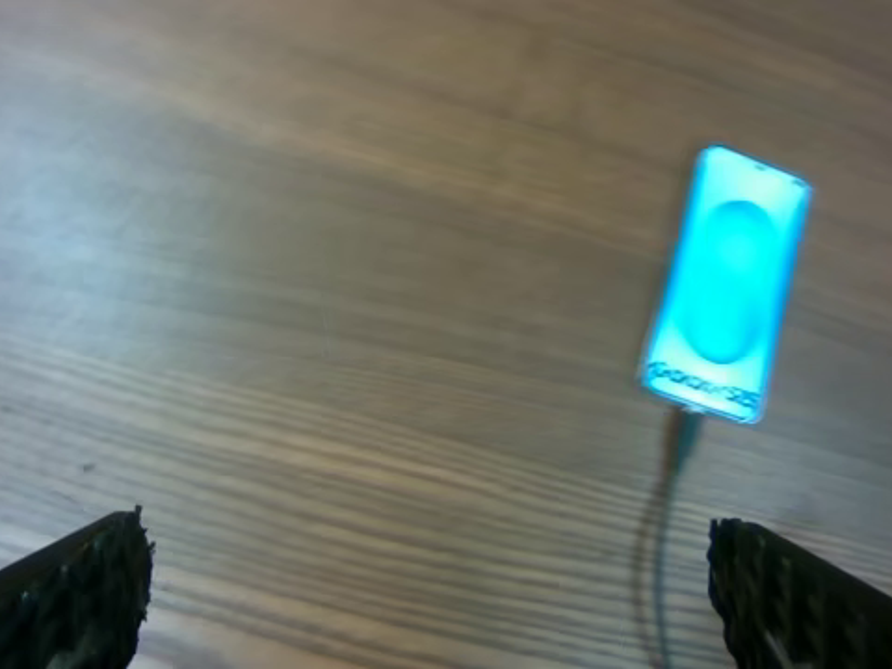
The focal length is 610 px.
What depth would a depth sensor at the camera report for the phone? 33.2cm
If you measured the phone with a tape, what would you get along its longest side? 14.6cm
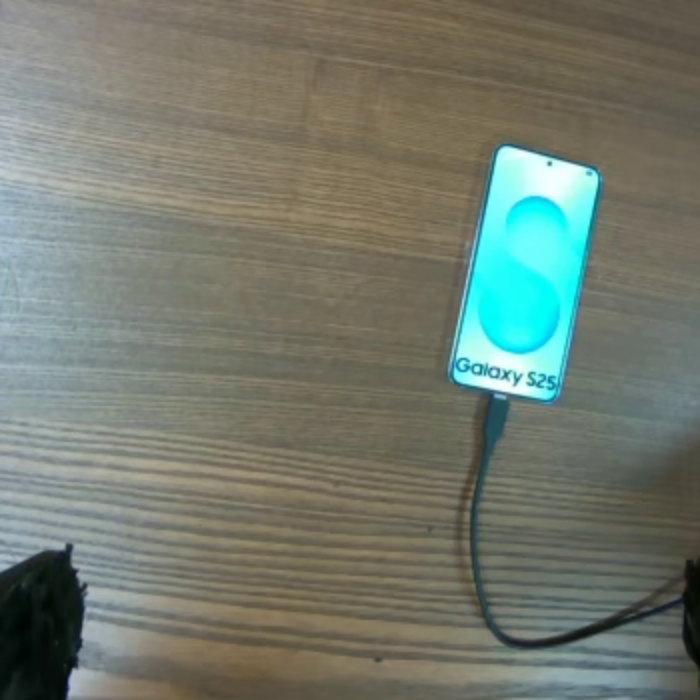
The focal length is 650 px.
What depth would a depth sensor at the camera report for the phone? 39.2cm
